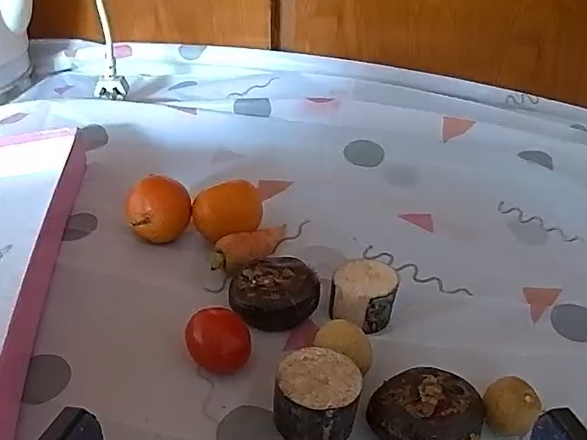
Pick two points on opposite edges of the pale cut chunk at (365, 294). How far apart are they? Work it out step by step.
Real size ≈ 3.1 cm
Endpoints: (331, 286), (393, 302)
Size in the image = √((393 − 331)² + (302 − 286)²) = 64 px
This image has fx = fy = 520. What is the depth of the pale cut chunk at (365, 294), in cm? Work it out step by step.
Distance from the camera = focal length × real size / size in the image = 520 × 3.1 / 64 = 25.2 cm
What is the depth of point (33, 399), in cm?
20.3
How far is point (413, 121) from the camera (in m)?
0.40
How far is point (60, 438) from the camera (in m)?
0.09
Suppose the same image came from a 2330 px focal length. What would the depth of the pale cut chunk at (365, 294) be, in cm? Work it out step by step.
Distance from the camera = focal length × real size / size in the image = 2330 × 3.1 / 64 = 112.9 cm
